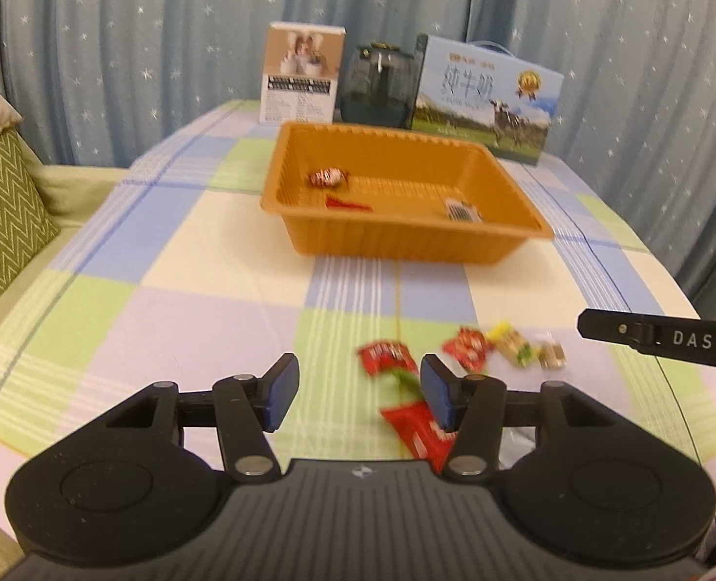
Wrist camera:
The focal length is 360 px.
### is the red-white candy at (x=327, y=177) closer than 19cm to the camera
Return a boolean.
False

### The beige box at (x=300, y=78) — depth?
55.2cm.

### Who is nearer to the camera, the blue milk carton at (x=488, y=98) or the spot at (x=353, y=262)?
The spot at (x=353, y=262).

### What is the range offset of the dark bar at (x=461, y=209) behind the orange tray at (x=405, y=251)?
6.0cm.

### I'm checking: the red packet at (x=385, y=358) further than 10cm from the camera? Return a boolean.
True

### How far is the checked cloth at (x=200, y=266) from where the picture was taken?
30.9cm.

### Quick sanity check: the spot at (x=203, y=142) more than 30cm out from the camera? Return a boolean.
True

